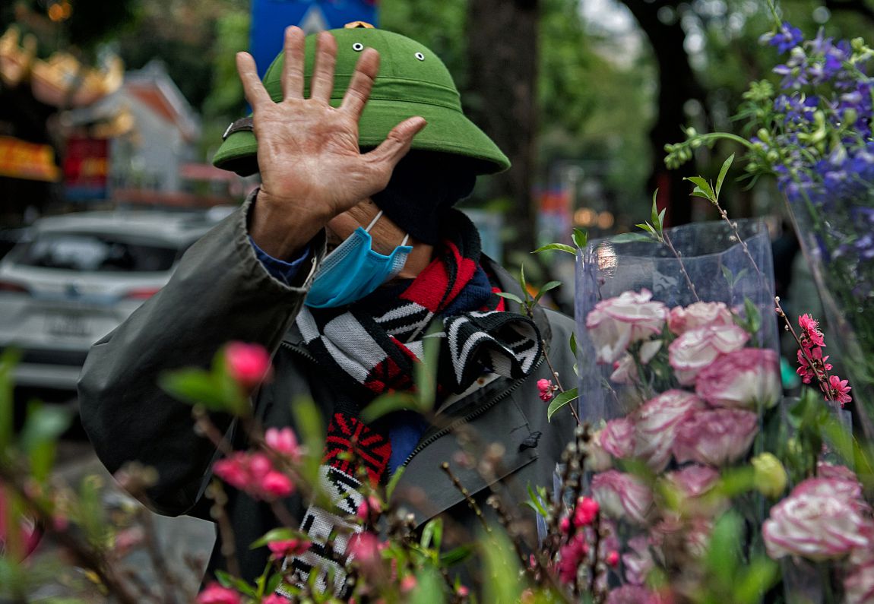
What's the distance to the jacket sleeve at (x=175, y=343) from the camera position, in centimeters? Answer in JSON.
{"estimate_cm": 138.5}

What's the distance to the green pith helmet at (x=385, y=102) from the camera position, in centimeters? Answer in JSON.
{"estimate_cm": 164.4}

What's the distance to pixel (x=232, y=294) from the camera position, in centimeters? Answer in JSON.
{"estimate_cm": 135.0}

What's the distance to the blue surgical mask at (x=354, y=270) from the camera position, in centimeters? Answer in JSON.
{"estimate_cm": 158.5}

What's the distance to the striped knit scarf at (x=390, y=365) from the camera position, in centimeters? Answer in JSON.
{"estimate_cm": 157.2}

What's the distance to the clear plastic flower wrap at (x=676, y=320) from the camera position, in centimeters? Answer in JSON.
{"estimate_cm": 106.9}

